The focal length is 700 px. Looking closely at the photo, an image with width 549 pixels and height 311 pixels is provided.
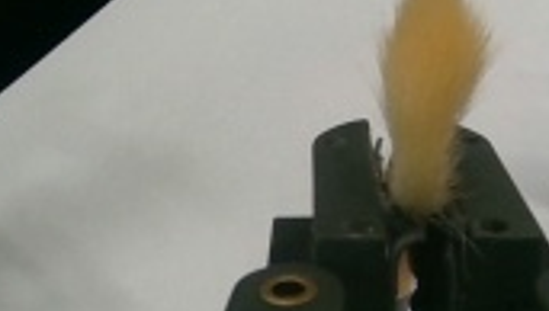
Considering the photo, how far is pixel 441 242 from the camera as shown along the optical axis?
8.4 cm

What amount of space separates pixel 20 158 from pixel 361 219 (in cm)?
44.8

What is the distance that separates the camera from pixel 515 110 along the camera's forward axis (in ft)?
1.017

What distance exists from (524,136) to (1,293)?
291 millimetres

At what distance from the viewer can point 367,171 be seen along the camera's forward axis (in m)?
0.096

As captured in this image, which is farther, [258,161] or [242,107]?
[242,107]

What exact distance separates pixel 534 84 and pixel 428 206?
0.830 ft

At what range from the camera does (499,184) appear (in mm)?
89

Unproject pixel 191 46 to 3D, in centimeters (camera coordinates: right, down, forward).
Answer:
(-5.7, -7.6, 49.3)

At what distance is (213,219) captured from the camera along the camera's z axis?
14.12 inches

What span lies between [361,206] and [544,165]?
0.725 ft

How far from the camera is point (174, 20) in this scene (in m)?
0.530

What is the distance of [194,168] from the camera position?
39.6 cm

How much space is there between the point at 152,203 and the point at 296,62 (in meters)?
0.119

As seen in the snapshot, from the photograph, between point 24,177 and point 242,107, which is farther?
point 24,177

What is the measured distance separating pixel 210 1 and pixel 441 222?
462 millimetres

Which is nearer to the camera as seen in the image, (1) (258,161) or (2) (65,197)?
(1) (258,161)

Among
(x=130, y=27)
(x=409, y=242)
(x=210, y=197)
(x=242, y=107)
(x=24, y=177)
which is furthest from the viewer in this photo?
(x=130, y=27)

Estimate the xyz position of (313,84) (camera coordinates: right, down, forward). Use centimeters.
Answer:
(2.3, -4.0, 39.7)

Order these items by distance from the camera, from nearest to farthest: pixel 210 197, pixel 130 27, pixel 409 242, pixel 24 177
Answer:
pixel 409 242 → pixel 210 197 → pixel 24 177 → pixel 130 27

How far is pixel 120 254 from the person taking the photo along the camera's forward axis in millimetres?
373

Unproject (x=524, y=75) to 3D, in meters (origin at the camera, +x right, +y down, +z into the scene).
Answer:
(0.119, -0.038, 0.323)

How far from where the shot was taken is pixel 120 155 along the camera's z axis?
0.439m
